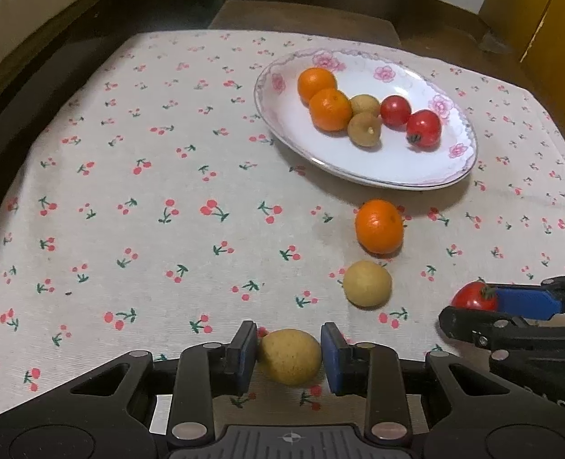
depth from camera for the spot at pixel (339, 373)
101 mm
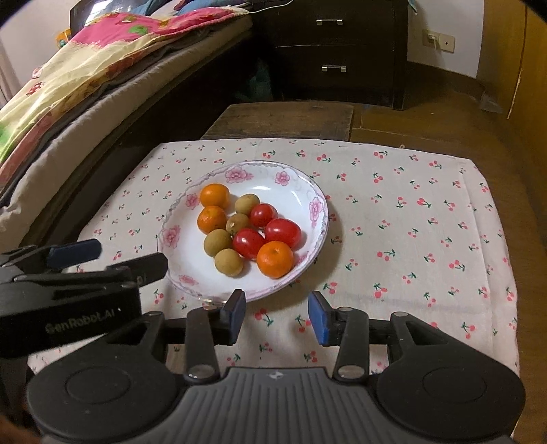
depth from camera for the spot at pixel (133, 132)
406 mm
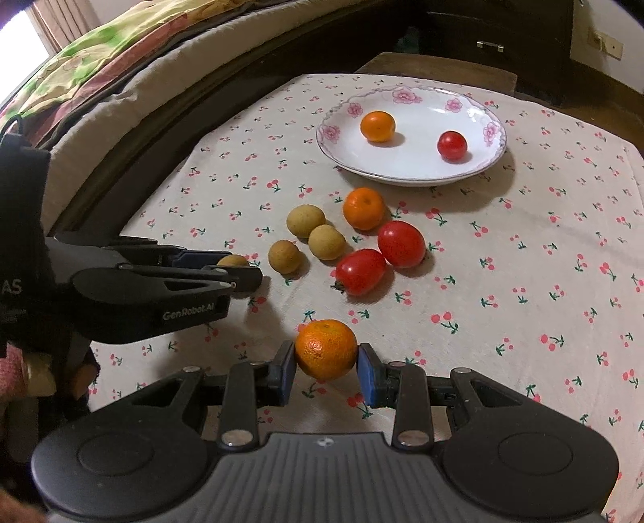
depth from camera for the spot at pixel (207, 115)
366 mm
